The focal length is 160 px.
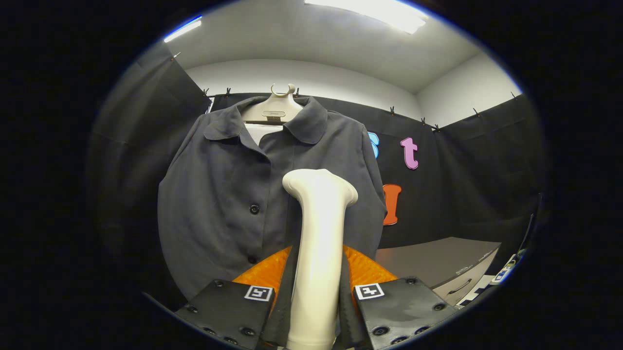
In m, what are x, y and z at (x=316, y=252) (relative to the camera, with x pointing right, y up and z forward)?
(0.000, -0.060, 0.107)

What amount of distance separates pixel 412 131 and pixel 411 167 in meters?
0.436

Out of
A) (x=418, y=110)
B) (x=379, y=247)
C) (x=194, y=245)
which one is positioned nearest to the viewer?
(x=194, y=245)

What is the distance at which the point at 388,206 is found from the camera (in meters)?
1.050

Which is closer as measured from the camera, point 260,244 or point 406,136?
point 260,244

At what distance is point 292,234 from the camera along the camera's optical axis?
233 mm

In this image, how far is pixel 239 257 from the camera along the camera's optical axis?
209 mm

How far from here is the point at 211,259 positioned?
19.5 centimetres

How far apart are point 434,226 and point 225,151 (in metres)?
1.551

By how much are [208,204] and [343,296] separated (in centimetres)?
25.8

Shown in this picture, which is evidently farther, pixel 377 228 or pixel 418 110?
pixel 418 110

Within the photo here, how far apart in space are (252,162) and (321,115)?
0.173 meters

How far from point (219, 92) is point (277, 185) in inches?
71.72

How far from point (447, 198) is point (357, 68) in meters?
2.386

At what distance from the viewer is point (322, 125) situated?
11.58 inches

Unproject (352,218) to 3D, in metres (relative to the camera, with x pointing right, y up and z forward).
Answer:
(0.057, -0.069, 0.247)

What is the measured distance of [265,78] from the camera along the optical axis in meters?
1.447

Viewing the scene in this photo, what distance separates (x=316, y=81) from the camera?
1.616 meters

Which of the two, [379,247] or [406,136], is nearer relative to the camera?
[379,247]

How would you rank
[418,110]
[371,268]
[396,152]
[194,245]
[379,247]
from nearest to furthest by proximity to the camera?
[371,268]
[194,245]
[379,247]
[396,152]
[418,110]

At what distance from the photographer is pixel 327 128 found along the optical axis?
30.1 centimetres

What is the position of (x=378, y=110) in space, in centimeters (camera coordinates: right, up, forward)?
(55.7, 73.8, 122.9)

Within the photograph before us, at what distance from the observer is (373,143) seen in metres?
1.116
